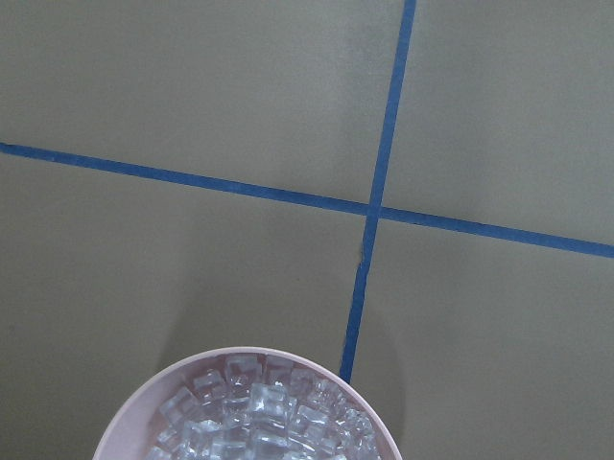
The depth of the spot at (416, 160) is 37.7 centimetres.
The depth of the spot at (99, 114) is 40.1 centimetres.
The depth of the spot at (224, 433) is 30.7 centimetres.
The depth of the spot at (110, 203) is 39.1 centimetres.
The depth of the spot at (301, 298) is 37.1 centimetres.
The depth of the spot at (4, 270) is 39.1 centimetres.
